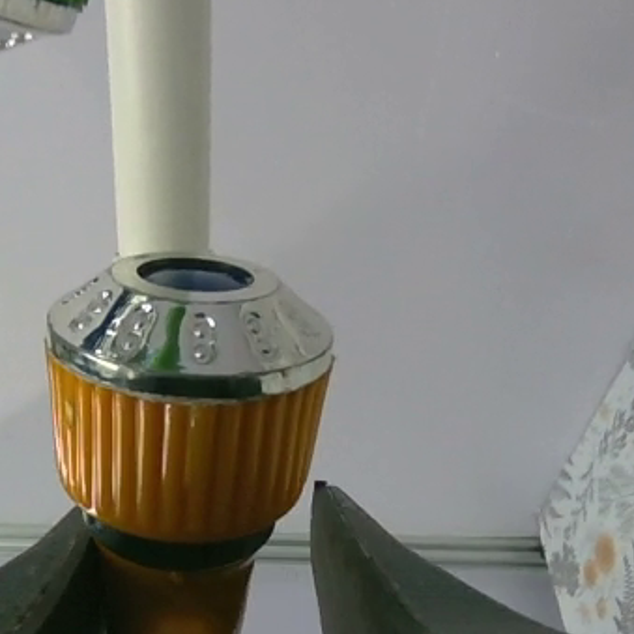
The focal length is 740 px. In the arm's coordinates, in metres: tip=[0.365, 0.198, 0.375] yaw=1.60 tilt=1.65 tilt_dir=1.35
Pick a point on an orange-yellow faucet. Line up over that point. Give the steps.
Orange-yellow faucet: at (189, 446)
Spot straight below the gripper: right of the picture
Gap right in the picture ≈ -0.040 m
Gap up in the picture ≈ -0.048 m
Picture right, in the arm's axes = (cos(yaw), sin(yaw)) = (cos(1.60), sin(1.60)) = (-0.029, 1.000)
Picture up, in the arm's axes = (-sin(yaw), cos(yaw)) = (-1.000, -0.029)
Move = gap right × picture right + gap up × picture up = -0.040 × (-0.029, 1.000) + (-0.048) × (-1.000, -0.029) = (0.049, -0.039) m
Target = tip + move = (0.365, 0.198) + (0.049, -0.039) = (0.414, 0.159) m
Distance to move = √(0.049² + (-0.039)²) = 0.063 m
Lined up already (within 0.02 m)? 0.063 ≥ 0.02, so no
